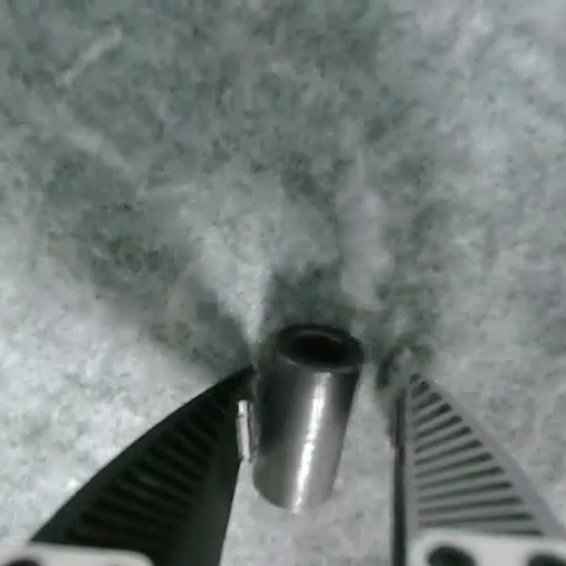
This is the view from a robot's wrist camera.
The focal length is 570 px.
Tell me the width of the dark metal sleeve in the real world. Answer in cm. Format: JSON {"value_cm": 2.0}
How long is the dark metal sleeve please in cm? Format: JSON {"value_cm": 3.9}
If I'm looking through this camera, how far away is the dark metal sleeve in cm? Format: JSON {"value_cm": 10.9}
